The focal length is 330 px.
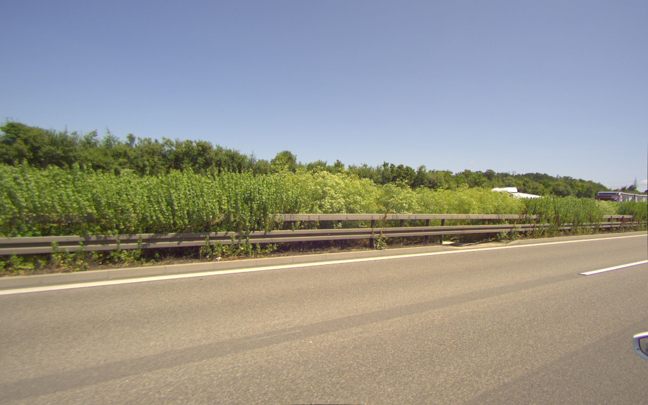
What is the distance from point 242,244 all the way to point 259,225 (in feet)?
2.57

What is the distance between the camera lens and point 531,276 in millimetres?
7278

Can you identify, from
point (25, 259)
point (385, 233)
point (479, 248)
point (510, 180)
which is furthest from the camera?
point (510, 180)

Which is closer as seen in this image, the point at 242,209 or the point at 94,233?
the point at 94,233

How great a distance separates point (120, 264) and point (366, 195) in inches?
292

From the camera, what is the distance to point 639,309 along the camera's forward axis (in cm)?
503

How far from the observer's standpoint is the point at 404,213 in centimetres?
1168

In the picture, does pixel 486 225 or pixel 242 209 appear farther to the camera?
pixel 486 225

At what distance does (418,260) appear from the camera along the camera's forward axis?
8938 millimetres

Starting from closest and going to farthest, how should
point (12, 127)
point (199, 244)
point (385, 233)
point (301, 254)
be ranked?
point (199, 244)
point (301, 254)
point (385, 233)
point (12, 127)

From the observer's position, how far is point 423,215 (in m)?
12.1

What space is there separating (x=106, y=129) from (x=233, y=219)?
94.2ft

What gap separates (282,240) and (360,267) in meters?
2.47

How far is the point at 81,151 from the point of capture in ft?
87.8

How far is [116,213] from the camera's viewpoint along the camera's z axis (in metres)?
7.13

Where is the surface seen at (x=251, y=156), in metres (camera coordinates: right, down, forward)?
(-8.07, -5.08, 35.99)

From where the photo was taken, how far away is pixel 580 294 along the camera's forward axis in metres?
5.76

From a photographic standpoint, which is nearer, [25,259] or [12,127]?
[25,259]

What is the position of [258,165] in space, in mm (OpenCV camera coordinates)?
(-7500, -4189, 36671)

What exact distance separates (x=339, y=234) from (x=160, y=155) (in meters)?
27.6

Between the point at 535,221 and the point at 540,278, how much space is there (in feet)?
34.3

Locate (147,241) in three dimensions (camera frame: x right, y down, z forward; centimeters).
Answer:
(-389, 76, 723)

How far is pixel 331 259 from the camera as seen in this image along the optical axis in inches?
347
